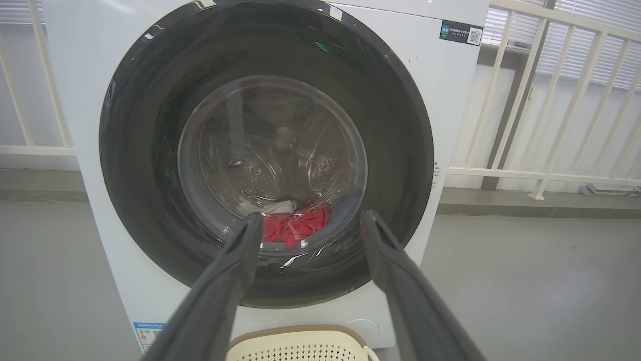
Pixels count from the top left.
Prompt: what is distance of the low kerb at (526,206) to the camera
Response: Roughly 137.5 cm

Prompt: Checking: how far is the low kerb at (526,206) from the surface at (489,193)?
Response: Roughly 19.6 cm

Prompt: Say whether the surface at (572,223) sits closer to the lens than the surface at (403,94) does. Write 1 for yes and 0 for no.
Response: 0

Prompt: Is the surface at (348,63) nearer to the point the photo was taken from than the surface at (489,193)? Write 1 for yes and 0 for no.
Response: 1

